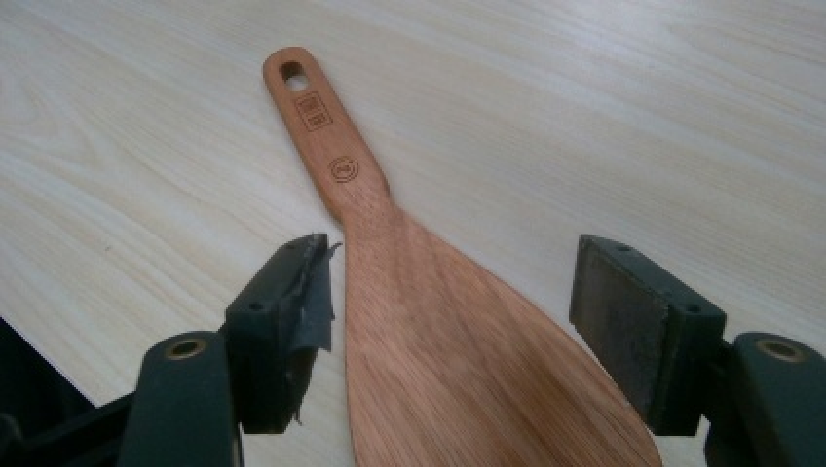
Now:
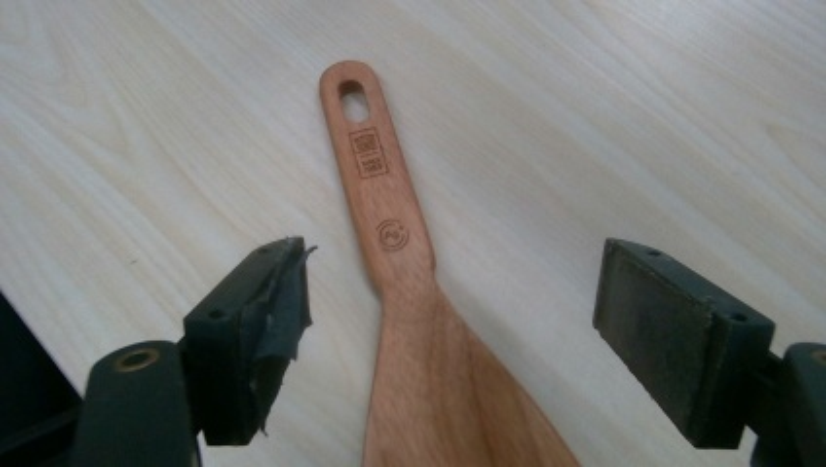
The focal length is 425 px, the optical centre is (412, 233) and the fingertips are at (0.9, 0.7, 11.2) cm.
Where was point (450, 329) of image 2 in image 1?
[412, 236]
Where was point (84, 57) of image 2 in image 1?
[52, 97]
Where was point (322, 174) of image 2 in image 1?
[275, 142]
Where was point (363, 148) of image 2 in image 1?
[307, 109]
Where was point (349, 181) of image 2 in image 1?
[298, 136]
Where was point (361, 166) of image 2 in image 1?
[307, 122]
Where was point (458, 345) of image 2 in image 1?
[422, 248]
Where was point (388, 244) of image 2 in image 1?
[341, 177]
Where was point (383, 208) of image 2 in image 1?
[331, 150]
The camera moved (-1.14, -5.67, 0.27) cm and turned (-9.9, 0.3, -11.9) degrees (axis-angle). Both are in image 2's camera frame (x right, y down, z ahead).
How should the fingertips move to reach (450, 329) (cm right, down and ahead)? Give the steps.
Same point in image 1: (412, 236)
Lens distortion: small
Without the rotation = (412, 236) rotated by (9.9, -0.3, 11.9) degrees = (417, 162)
Parallax in y = 162 - 329 = -167 px
Pixels from centre = 162 - 233 = -71 px
Depth = (focal length * move down - pixels from centre * move ahead) / parallax = (425 * (-5.67) - (-71) * 0.27) / (-167) = (-2409.75 - (-19.17)) / (-167) = -2390.58 / (-167) = 14.3 cm
Right of the camera = (x - centre x) * depth / focal length = (450 - 412) * 14.3 / 425 = 1.3 cm
Down from the camera = (y - centre y) * depth / focal length = (329 - 233) * 14.3 / 425 = 3.2 cm
Offset = (right, down, depth) - fingertips = (1.3, 3.2, 14.3) - (0.9, 0.7, 11.2) = (0.4, 2.5, 3.1) cm
Would closing now pinch that exact spot? no
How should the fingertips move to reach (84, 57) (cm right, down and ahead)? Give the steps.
Same point in image 1: (52, 97)
Lens distortion: small
Without the rotation = (52, 97) rotated by (9.9, -0.3, 11.9) degrees = (62, -72)
Parallax in y = -72 - 57 = -129 px
Pixels from centre = -72 - 233 = -305 px
Depth = (focal length * move down - pixels from centre * move ahead) / parallax = (425 * (-5.67) - (-305) * 0.27) / (-129) = (-2409.75 - (-82.35)) / (-129) = -2327.4 / (-129) = 18.0 cm
Right of the camera: about -14.0 cm
Down from the camera: about -7.6 cm
Offset = (right, down, depth) - fingertips = (-14.0, -7.6, 18.0) - (0.9, 0.7, 11.2) = (-14.9, -8.3, 6.8) cm
Would closing now pinch that exact spot? no
